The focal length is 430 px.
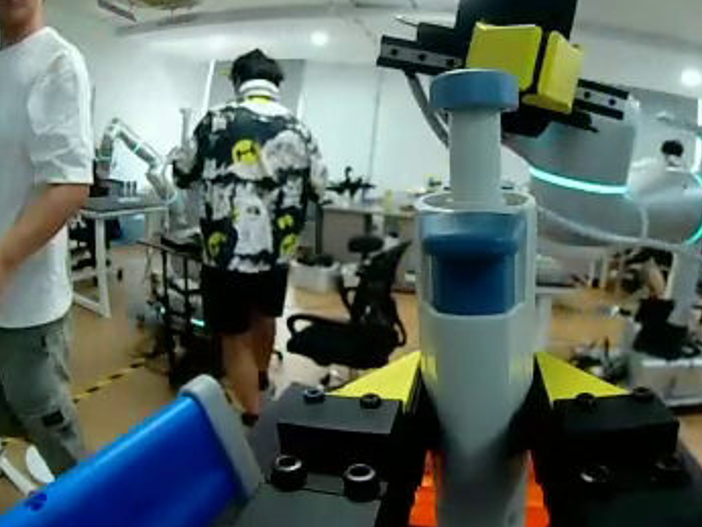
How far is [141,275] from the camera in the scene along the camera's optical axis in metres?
3.783

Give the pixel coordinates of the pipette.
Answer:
(475,298)

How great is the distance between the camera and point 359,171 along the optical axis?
17.589 feet

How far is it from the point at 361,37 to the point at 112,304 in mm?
3495

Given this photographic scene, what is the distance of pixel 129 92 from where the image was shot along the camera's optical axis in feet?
15.353

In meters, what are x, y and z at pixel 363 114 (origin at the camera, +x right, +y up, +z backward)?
(0.108, 1.840, -5.207)

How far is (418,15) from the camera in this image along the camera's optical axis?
3.389m

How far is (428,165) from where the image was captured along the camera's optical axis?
16.683ft

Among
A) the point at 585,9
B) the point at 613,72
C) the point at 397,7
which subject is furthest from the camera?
the point at 613,72

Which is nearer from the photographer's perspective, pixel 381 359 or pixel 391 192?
pixel 381 359

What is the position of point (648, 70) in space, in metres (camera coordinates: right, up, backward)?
(3.083, 2.030, -3.446)

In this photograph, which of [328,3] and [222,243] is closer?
[222,243]

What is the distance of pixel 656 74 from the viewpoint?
3.492 meters

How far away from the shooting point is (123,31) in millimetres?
4152

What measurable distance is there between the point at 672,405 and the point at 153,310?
10.338ft

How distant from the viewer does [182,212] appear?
2677mm

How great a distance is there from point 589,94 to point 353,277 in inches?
146.24

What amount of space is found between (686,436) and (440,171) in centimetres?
410.5
